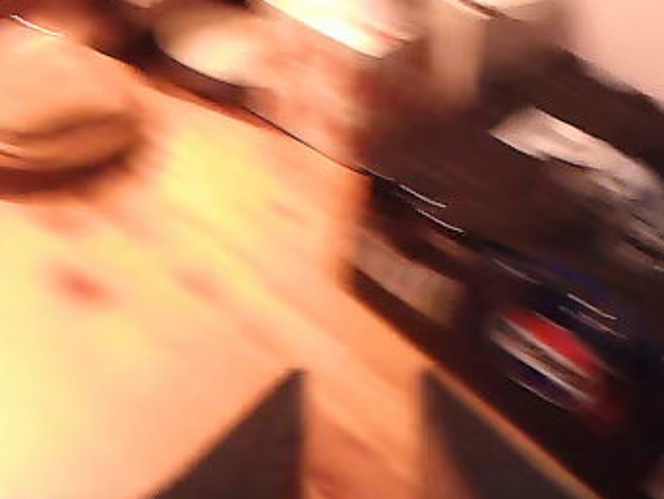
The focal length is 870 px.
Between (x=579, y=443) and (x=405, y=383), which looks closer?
(x=579, y=443)

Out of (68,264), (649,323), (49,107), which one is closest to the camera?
(649,323)

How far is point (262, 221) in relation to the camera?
722mm

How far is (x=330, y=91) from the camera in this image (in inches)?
29.09

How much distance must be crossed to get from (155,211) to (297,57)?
0.582ft

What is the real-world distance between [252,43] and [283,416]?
2.646 feet

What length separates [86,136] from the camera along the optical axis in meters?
0.735

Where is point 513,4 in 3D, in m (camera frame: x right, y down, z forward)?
(0.151, -0.204, 0.718)

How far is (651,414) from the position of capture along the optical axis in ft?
1.649

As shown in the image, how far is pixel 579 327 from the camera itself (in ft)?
1.702

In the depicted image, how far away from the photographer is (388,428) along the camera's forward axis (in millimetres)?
587

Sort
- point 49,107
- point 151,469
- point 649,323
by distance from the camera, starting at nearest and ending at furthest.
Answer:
point 649,323, point 151,469, point 49,107

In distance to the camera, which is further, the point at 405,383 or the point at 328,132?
the point at 328,132

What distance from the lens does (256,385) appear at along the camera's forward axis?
0.604 m

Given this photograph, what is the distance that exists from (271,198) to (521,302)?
27.5 cm

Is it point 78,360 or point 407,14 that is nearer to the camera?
point 78,360

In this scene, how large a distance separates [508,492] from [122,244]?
2.055 ft

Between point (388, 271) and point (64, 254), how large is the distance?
0.253 m

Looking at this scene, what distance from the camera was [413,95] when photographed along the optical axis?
802mm

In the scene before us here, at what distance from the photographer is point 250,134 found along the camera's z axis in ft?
2.643

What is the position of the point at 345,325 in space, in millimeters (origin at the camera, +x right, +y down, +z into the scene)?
(10, 56, 649)

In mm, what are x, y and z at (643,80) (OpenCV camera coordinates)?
(261, -142, 726)

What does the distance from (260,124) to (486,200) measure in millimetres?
305
